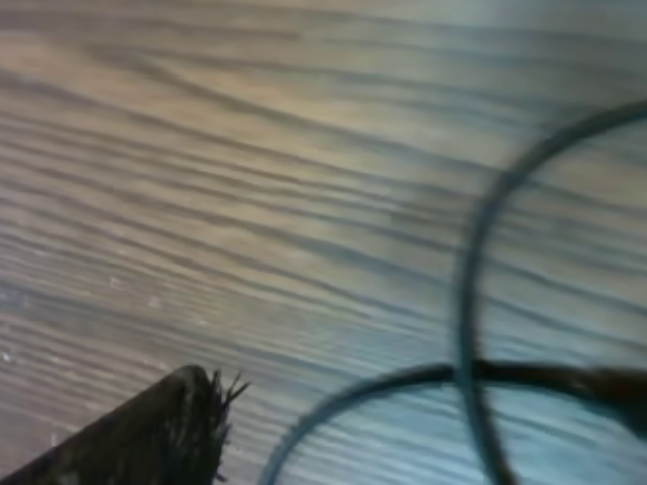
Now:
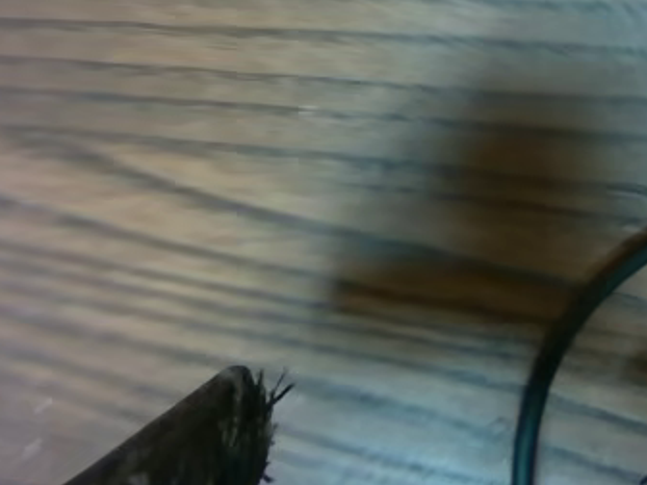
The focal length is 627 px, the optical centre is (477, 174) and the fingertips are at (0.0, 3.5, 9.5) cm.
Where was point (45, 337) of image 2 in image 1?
[120, 203]
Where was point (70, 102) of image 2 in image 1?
[134, 27]
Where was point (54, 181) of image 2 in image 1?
[124, 88]
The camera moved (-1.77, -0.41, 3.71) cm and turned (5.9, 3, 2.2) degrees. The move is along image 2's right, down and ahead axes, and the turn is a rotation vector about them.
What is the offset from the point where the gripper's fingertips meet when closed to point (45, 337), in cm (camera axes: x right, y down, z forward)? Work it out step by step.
Same point in image 1: (120, 203)
Lens distortion: small
Without the rotation = (120, 203) rotated by (-5.9, -3, -2.2) degrees = (73, 285)
Parallax in y = 285 - 337 = -52 px
Pixels from centre = 285 - 174 = 111 px
Depth = (focal length · move down - pixels from centre · move ahead) / parallax = (627 · (-0.41) - 111 · 3.71) / (-52) = (-257.07 - 411.81) / (-52) = -668.88 / (-52) = 12.9 cm
Right of the camera = (x - centre x) · depth / focal length = (45 - 477) · 12.9 / 627 = -8.9 cm
Down from the camera = (y - centre y) · depth / focal length = (337 - 174) · 12.9 / 627 = 3.4 cm
Offset = (right, down, depth) - fingertips = (-8.9, 3.4, 12.9) - (0.0, 3.5, 9.5) = (-8.9, -0.1, 3.4) cm
Between the fingers? no
